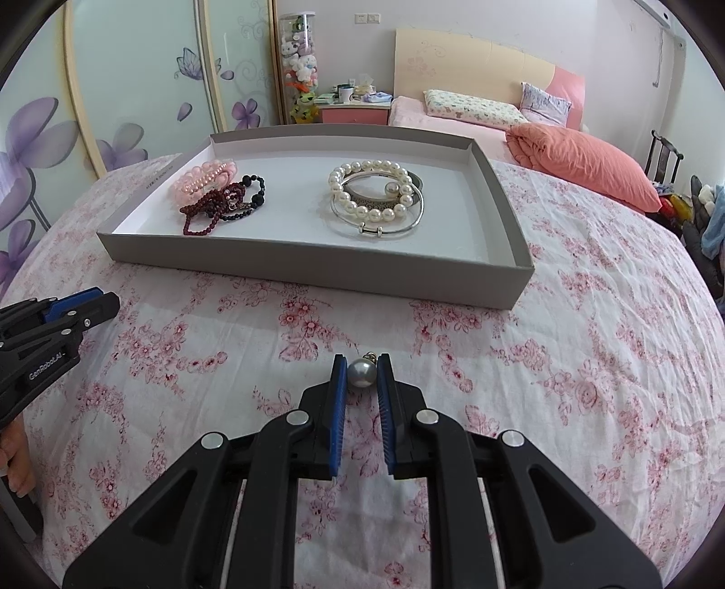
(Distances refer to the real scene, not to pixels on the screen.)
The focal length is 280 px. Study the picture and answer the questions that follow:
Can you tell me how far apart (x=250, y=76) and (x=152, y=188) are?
175.2cm

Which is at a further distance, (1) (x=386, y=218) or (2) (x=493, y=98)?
(2) (x=493, y=98)

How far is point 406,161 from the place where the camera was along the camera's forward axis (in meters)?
0.266

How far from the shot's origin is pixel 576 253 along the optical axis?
186 millimetres

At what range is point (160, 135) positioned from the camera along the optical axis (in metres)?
0.821

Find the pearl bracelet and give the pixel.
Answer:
(369, 193)

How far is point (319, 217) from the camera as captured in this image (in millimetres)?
203

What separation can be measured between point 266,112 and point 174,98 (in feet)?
3.031

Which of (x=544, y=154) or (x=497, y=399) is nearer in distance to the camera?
(x=497, y=399)

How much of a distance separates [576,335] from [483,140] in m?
1.357

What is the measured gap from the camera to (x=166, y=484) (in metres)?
0.045

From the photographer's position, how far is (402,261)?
13.1cm

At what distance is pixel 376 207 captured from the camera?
0.670ft

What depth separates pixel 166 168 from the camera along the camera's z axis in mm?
230

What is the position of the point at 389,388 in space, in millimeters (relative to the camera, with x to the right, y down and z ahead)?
(10, 33, 93)

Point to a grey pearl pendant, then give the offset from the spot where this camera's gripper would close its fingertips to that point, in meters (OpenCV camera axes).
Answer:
(361,373), offset (-0.001, -0.003, -0.012)

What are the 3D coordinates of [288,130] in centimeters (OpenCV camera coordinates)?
(-8.5, -19.0, 27.7)

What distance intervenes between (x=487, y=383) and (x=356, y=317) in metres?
0.076

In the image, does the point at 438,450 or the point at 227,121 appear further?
the point at 227,121
